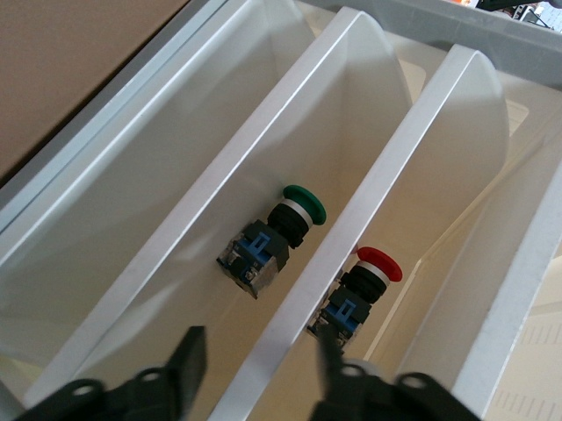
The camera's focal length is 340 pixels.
Can you tell me which is farther away, the spot at 277,239 or the spot at 547,58? Answer: The spot at 277,239
Can you see whether the spot at 32,231 or the spot at 193,34 is farther from the camera? Answer: The spot at 193,34
How far does the green-capped button lie from the point of view of this shot? Round it. Answer: About 0.22 m
